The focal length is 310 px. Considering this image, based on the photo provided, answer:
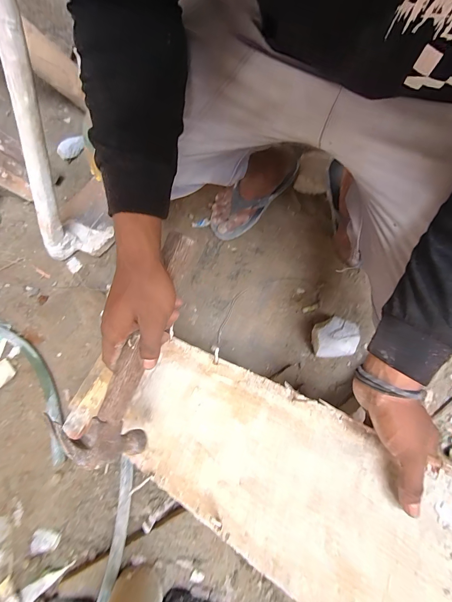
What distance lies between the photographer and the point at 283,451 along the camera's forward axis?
1.294 feet

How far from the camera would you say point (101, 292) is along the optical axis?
67.7 cm

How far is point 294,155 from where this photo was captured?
735mm

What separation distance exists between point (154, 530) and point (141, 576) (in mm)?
60

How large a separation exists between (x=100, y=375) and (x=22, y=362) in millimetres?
205

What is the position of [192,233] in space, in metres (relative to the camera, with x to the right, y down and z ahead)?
(-0.083, -0.168, 0.759)

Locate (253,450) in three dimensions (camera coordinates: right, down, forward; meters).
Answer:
(0.037, 0.201, 0.411)

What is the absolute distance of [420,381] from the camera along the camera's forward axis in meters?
0.31

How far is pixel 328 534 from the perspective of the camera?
0.34m

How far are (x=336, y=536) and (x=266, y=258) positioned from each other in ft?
1.80

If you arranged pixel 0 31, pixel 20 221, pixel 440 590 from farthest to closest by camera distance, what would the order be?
pixel 20 221 → pixel 0 31 → pixel 440 590

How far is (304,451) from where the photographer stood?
386 mm

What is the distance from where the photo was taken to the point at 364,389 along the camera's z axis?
0.34 meters

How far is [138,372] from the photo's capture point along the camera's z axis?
35.0 cm

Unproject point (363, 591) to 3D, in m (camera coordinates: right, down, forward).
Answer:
(0.139, 0.294, 0.308)

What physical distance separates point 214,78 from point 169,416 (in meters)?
0.47

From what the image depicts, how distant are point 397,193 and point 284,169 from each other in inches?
15.91

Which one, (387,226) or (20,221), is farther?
(20,221)

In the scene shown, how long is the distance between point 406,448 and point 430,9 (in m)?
0.34

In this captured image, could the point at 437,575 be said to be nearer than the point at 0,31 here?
Yes

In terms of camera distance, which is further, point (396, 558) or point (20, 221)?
point (20, 221)

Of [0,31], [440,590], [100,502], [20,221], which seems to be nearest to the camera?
[440,590]

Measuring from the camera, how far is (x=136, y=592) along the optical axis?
45.5cm
